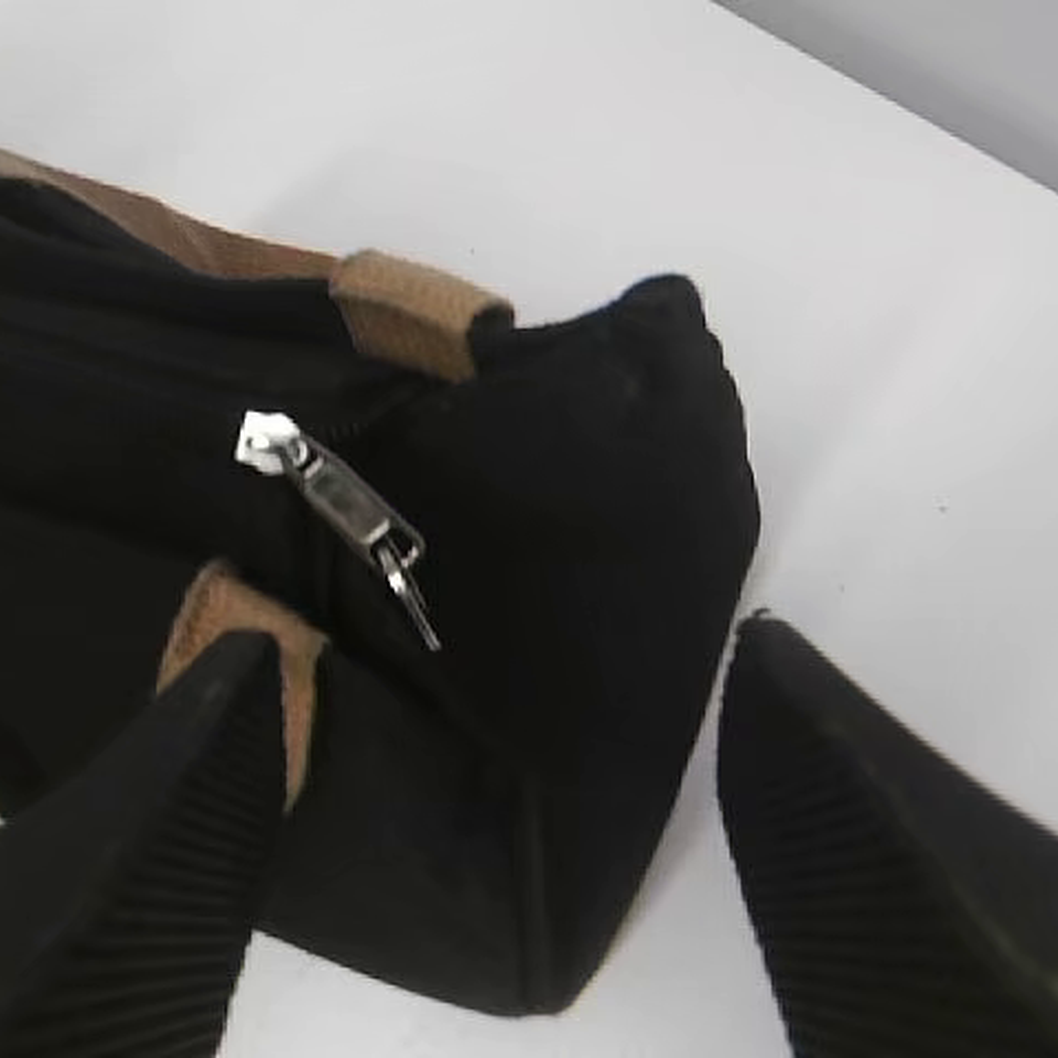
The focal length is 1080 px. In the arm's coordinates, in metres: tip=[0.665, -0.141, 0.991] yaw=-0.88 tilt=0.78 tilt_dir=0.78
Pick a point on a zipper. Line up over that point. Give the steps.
Zipper: at (347, 510)
Spot straight below the gripper: (558, 821)
Gap right in the picture ≈ -0.027 m
Gap up in the picture ≈ 0.038 m
Picture right, in the arm's axes = (cos(yaw), sin(yaw)) = (cos(-0.88), sin(-0.88)) = (0.637, -0.771)
Picture up, in the arm's axes = (-sin(yaw), cos(yaw)) = (0.771, 0.637)
Move = gap right × picture right + gap up × picture up = -0.027 × (0.637, -0.771) + 0.038 × (0.771, 0.637) = (0.012, 0.045) m
Goal = tip + move = (0.665, -0.141) + (0.012, 0.045) = (0.677, -0.096) m
Length of the move = √(0.012² + 0.045²) = 0.047 m
Already lined up (within 0.02 m)? 0.047 ≥ 0.02, so no
